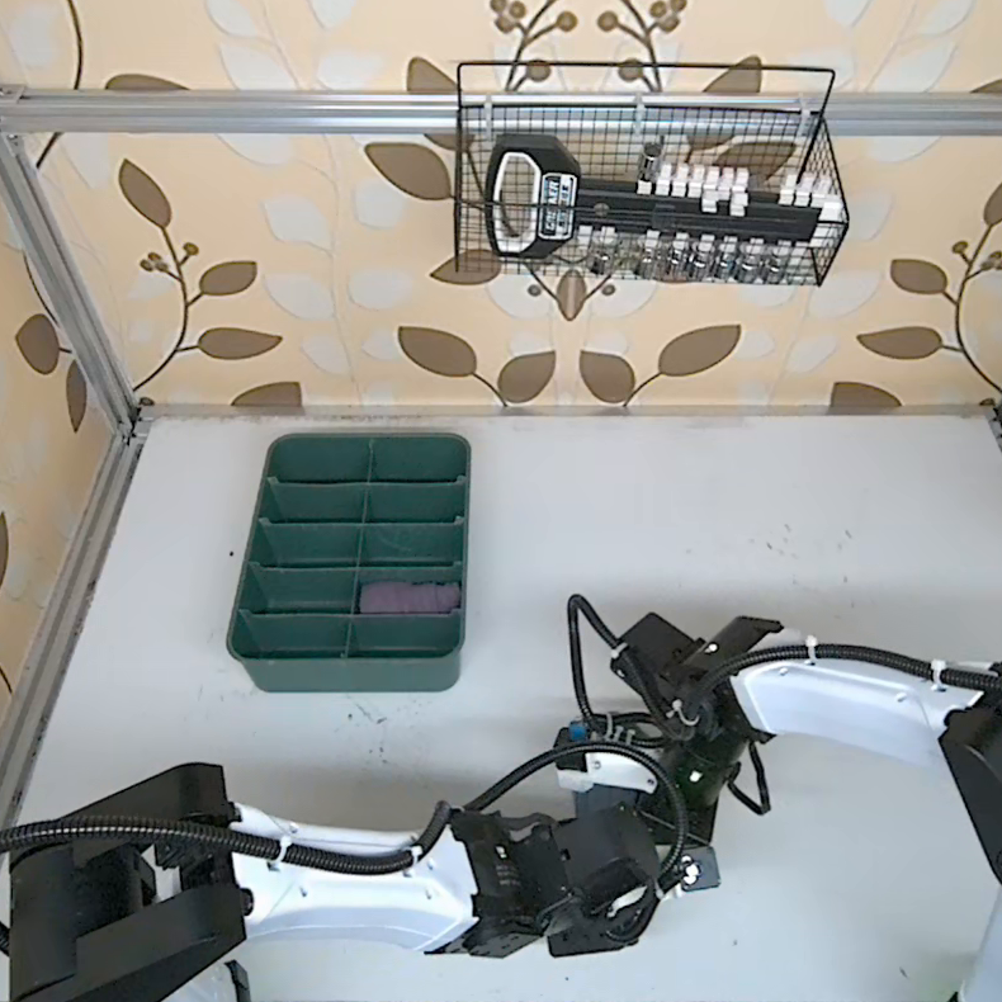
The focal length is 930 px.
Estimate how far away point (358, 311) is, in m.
1.140
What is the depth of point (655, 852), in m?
0.647
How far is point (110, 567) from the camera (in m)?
1.089
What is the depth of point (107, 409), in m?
1.229
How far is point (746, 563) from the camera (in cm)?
110.2
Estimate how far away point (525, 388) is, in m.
1.237
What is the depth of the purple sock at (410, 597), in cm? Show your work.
Physical span ~ 11.0 cm
Endpoints: (359, 597), (462, 597)
Span in pixels = 462 - 359 = 103 px
Depth = focal length * physical span / span in pixels = 930 * 11.0 / 103 = 99.3 cm
